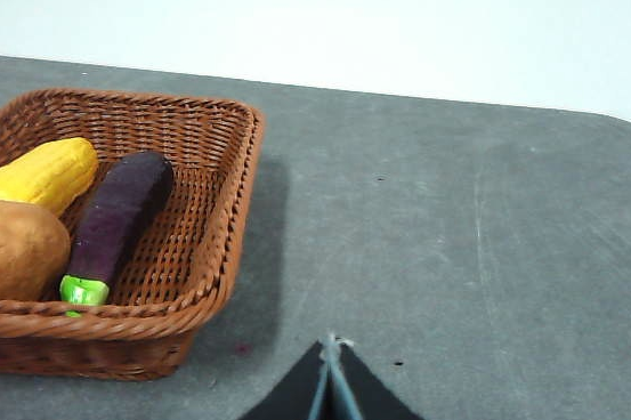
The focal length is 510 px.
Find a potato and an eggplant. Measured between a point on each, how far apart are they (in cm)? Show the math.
Potato: pixel (15, 253), depth ≈ 24.8 cm
Eggplant: pixel (135, 191), depth ≈ 33.3 cm
Offset in the image plane ≈ 4.7 cm
Depth offset = 33.3 − 24.8 = 8.5 cm
Distance = √(offset in the image plane² + depth offset²) = √(4.7² + 8.5²) = 9.7 cm
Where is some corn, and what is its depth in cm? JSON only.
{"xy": [56, 171], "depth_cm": 34.2}
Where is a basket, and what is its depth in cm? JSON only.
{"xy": [178, 277], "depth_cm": 33.2}
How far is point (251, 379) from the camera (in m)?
0.273
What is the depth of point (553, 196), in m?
0.493
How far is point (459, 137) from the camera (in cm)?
59.9
